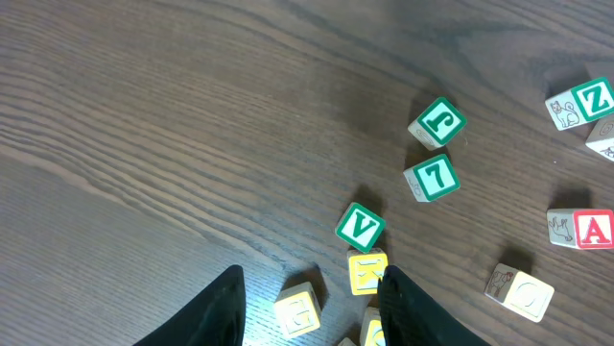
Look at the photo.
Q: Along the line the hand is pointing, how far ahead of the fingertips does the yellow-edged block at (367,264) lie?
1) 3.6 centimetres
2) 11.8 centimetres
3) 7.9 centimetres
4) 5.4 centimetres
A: 2)
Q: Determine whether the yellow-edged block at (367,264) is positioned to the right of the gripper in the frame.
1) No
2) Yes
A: 2)
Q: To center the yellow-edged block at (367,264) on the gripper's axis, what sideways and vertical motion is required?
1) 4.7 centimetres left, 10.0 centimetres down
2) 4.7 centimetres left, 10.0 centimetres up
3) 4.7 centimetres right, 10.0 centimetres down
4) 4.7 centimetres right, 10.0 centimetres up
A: 3)
